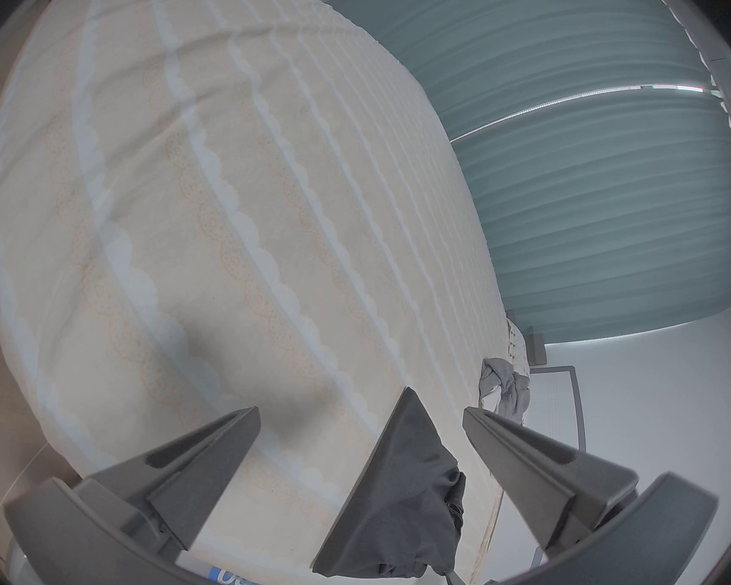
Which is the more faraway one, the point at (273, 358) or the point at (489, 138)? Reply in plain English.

The point at (489, 138), by depth.

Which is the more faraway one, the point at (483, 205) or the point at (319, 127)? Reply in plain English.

The point at (483, 205), by depth.

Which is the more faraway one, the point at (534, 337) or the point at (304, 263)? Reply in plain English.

The point at (534, 337), by depth.

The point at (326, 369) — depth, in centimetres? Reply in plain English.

Roughly 16.9 centimetres.

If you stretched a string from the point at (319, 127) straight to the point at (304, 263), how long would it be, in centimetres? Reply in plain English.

I get 16.8 centimetres.

